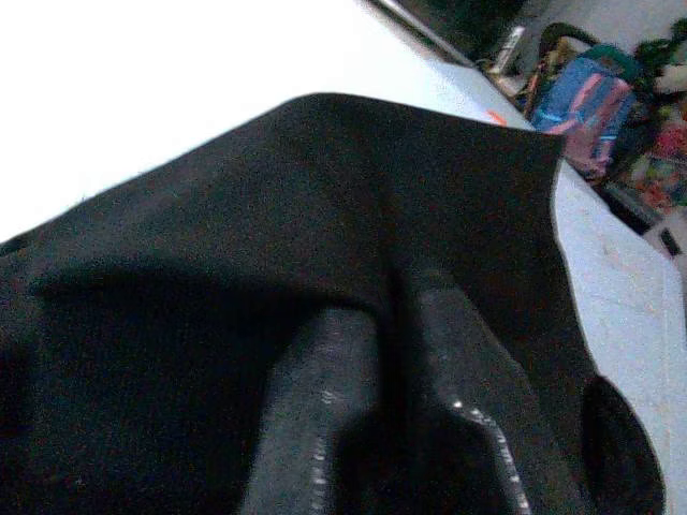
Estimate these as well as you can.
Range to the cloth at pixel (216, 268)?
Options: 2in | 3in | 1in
3in
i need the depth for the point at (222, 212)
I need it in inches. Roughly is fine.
3in
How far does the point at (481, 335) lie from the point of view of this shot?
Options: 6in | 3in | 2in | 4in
3in
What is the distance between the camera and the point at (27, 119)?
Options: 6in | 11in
11in
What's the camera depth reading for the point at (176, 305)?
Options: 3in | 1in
3in
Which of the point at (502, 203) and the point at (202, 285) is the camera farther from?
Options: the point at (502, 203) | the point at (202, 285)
the point at (502, 203)
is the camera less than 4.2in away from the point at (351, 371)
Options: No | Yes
Yes
